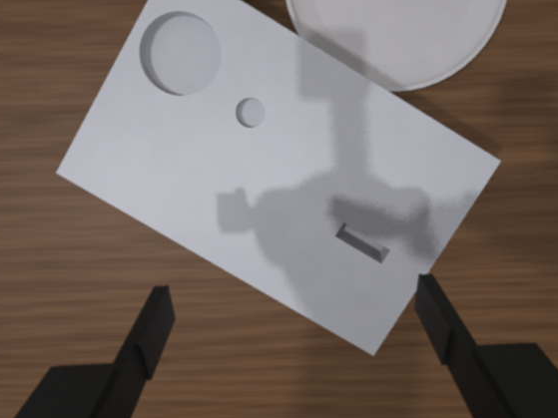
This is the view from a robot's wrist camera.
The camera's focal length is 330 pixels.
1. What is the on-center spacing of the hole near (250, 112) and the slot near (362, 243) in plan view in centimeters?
9.8
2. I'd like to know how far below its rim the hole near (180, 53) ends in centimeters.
0.7
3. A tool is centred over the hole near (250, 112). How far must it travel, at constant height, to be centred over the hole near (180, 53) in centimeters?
5.0
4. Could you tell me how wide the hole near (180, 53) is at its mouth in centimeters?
4.5
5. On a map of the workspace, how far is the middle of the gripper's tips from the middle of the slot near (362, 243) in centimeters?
4.0
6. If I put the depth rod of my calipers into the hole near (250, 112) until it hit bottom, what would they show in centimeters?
0.5
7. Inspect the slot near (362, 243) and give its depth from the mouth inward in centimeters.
1.2
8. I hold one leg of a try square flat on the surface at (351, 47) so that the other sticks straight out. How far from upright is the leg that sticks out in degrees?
1
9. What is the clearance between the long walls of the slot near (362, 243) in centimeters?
1.0
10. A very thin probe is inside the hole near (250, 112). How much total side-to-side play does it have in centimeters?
1.7
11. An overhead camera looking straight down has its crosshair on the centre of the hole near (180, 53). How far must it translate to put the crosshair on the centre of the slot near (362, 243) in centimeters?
14.7
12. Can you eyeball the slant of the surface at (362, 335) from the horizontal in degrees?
0
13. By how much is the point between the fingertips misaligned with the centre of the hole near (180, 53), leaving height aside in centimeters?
11.4
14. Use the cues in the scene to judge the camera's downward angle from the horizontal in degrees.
79
